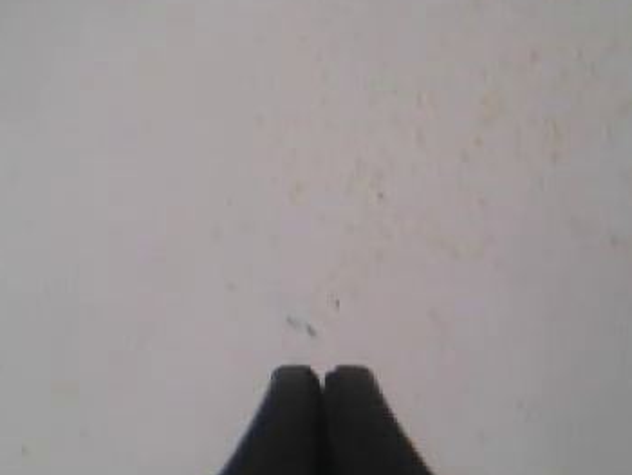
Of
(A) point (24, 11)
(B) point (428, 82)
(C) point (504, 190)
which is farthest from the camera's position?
(A) point (24, 11)

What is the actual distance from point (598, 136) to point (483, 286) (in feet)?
0.346

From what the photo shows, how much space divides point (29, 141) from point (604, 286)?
0.927ft

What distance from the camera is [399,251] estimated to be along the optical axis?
356 mm

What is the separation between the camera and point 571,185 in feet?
1.226

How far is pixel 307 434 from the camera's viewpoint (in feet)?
0.317

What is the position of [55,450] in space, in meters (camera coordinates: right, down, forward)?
(-0.088, 0.072, 0.305)

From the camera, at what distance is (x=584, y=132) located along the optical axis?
15.65 inches

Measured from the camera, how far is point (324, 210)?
381 mm

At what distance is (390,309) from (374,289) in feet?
0.040

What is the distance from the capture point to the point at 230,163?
0.414 metres

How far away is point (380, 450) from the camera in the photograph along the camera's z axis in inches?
3.66

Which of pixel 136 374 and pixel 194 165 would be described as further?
pixel 194 165

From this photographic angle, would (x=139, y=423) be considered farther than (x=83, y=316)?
No

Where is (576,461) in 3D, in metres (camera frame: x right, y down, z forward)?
(0.081, 0.069, 0.281)

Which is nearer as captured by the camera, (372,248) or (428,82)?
(372,248)

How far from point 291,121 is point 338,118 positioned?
0.076 feet

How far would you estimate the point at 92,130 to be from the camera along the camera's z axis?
1.461 feet

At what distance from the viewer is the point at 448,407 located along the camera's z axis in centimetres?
30.1

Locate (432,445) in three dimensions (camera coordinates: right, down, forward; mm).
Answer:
(37, 67, 290)

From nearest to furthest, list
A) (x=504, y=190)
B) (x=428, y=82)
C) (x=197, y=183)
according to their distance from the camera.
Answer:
(x=504, y=190), (x=197, y=183), (x=428, y=82)

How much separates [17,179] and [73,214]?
45 mm

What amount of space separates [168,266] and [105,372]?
5.6 cm
